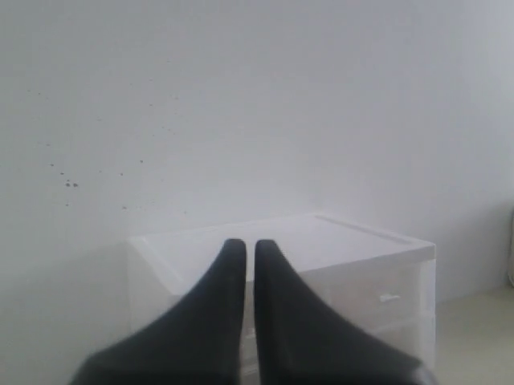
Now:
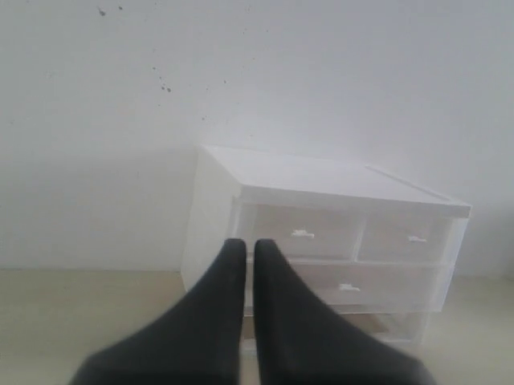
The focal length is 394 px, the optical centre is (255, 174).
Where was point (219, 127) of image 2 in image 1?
[146, 213]
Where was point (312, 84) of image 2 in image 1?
[239, 144]
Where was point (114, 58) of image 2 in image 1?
[0, 164]
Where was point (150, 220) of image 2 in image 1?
[82, 342]
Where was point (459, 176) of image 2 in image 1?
[412, 203]
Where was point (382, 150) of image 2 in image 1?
[329, 195]
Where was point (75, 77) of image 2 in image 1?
out of view
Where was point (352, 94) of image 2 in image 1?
[285, 144]
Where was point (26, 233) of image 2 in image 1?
out of view
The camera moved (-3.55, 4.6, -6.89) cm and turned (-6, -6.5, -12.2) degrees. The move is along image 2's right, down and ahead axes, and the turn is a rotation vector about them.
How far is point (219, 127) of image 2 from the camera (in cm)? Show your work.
Same point in image 1: (146, 213)
Lens distortion: small
With the camera's turn undone = (146, 213) rotated by (6, 6.5, 12.2) degrees = (191, 153)
Parallax in x = 191 - 219 = -28 px
Pixels from centre = 191 - 255 = -64 px
Depth = (focal length * move right - pixels from centre * move ahead) / parallax = (394 * (-3.55) - (-64) * (-6.89)) / (-28) = (-1398.7 - 440.96) / (-28) = -1839.66 / (-28) = 65.7 cm
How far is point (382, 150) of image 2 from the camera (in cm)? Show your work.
Same point in image 1: (329, 195)
Lens distortion: small
With the camera's turn undone = (329, 195) rotated by (6, 6.5, 12.2) degrees = (374, 174)
Parallax in y = 174 - 150 = 24 px
Pixels from centre = 174 - 174 = 0 px
Depth = (focal length * move down - pixels from centre * move ahead) / parallax = (394 * 4.6 - 0 * (-6.89)) / 24 = (1812.4 - 0) / 24 = 1812.4 / 24 = 75.5 cm
